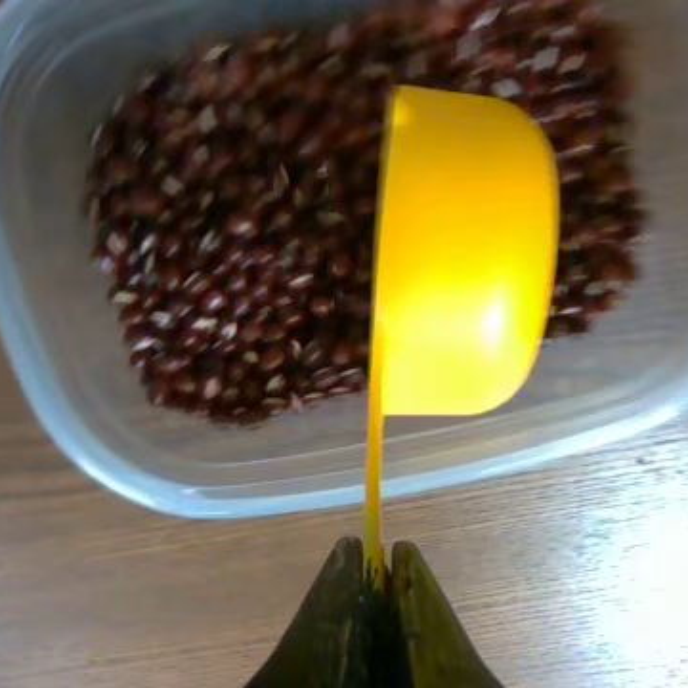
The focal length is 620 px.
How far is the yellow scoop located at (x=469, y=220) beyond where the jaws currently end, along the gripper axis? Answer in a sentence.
Ignoring sideways offset, the yellow scoop located at (x=469, y=220) is ahead of the fingertips along the tool axis by 37 mm.

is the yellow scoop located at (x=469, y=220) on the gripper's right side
yep

